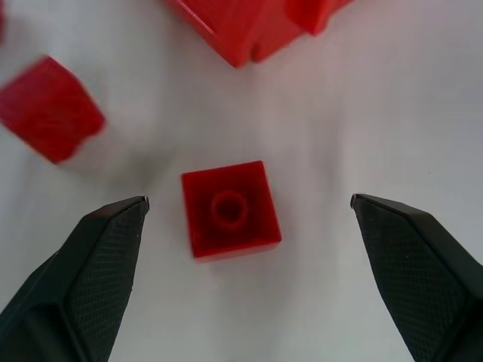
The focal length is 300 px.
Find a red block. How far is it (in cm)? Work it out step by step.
Position in the image: (47, 108)
Edge pixels: (20, 137), (79, 83)
Apparent size = √((79 - 20)² + (137 - 83)²) = 80 px
Real size ≈ 3.1 cm
Distance from the camera = focal length × real size / apparent size = 300 × 3.1 / 80 = 11.6 cm
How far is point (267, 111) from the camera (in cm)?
15.3
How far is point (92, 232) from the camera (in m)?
0.069
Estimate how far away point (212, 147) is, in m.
0.144
